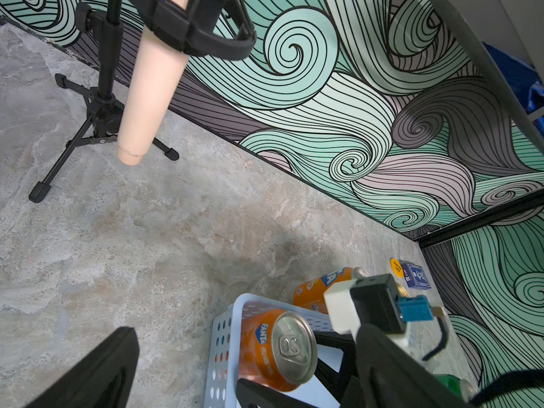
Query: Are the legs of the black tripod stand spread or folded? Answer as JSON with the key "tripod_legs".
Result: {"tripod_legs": "spread"}
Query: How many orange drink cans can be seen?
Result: Two cans
Query: what depth is point (94, 288) at
[centimeters]
Result: 22.1 cm.
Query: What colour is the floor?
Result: The floor is a mottled grey.
